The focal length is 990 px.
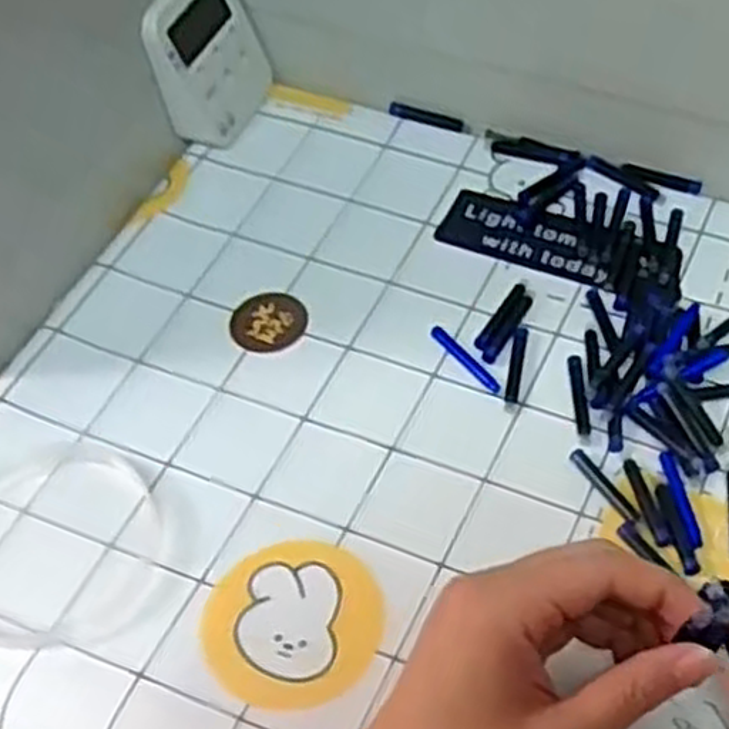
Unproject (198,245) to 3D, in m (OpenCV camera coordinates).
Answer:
(-0.090, -0.062, 0.585)

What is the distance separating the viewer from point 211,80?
62.7 cm

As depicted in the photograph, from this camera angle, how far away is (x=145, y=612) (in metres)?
0.44

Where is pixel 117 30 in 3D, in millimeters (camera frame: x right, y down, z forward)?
(-129, -174, 590)

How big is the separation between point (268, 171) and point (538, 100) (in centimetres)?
16.7

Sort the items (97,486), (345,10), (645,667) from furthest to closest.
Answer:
(345,10)
(97,486)
(645,667)

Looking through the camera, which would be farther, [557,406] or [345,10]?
[345,10]

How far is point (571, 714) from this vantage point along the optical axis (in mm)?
315

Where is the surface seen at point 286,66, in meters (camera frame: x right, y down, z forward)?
(-0.045, -0.179, 0.663)

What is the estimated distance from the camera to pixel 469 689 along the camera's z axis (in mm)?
316

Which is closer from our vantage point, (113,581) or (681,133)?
(113,581)

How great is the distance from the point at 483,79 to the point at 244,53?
0.14 metres

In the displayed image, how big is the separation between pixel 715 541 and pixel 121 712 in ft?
0.88

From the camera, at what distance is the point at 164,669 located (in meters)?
0.42

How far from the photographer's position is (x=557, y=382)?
0.49 metres

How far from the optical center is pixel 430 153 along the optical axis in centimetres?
61.8

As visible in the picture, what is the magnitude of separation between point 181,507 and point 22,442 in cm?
8.9

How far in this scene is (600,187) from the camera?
0.58 meters

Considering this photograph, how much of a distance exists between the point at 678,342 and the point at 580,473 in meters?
0.09

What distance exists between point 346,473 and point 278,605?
7.4 centimetres

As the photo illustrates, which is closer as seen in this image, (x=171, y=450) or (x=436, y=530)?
(x=436, y=530)

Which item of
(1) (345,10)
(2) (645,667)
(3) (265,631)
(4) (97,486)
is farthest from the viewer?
(1) (345,10)

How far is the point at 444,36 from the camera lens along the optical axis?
623 mm
